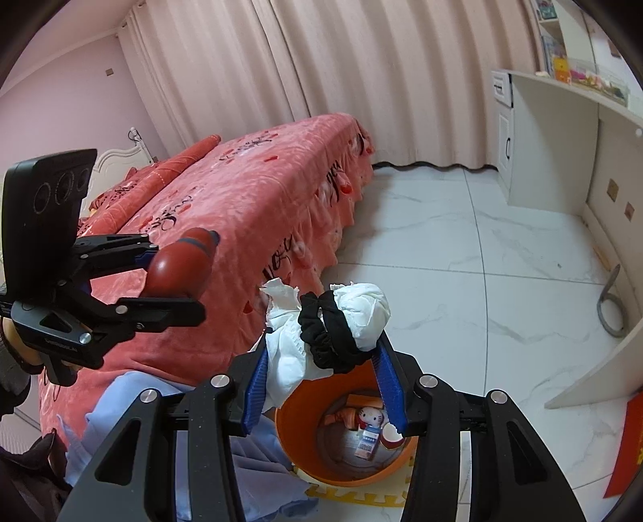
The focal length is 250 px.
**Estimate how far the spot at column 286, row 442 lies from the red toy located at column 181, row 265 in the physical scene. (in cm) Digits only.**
32.4

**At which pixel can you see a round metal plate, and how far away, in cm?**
Not in the image

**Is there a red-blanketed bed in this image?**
Yes

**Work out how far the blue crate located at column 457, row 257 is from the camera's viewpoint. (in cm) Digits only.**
No blue crate visible

